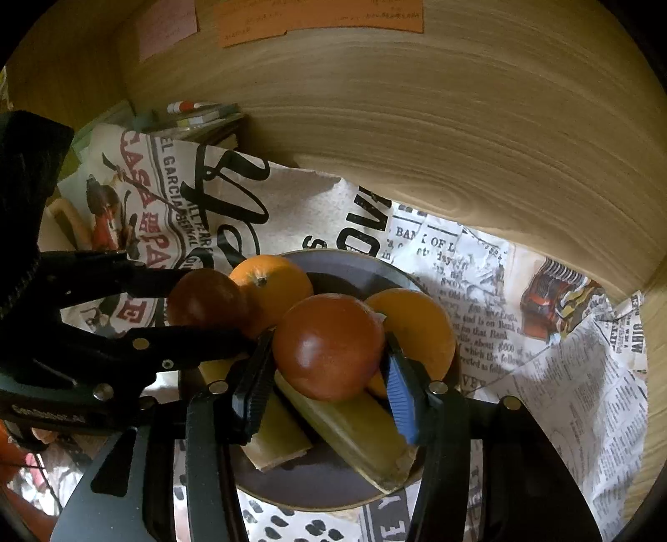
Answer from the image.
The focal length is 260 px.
Q: Which of these is closer to the viewer: the plate at (333, 496) or the surface at (404, 123)? Reply in plain English.
A: Looking at the plate at (333, 496) and the surface at (404, 123), what sits nearer the lens is the plate at (333, 496).
Q: Estimate depth: the surface at (453, 393). Give it in inches. Reply in plain English.
A: The surface at (453, 393) appears at a camera distance of 2.8 in.
Q: Is the pale wedges at (354, 429) in excess of 6 in from the lens? Return a boolean.
A: false
Q: How much distance separates the camera from the oranges at (271, 287) (inches)? Reply in plain English.
A: The depth at the oranges at (271, 287) is 6.2 in.
Q: What's the distance from my viewpoint to the surface at (269, 405) (inches)? Reply in plain English.
A: The z-distance from the camera to the surface at (269, 405) is 5.0 in.
Q: Taking the surface at (238, 405) as the closer one, how much farther is the surface at (437, 98) (inches)? Reply in plain English.
A: Taking the surface at (238, 405) as the reference, the surface at (437, 98) is farther away by 3.2 in.
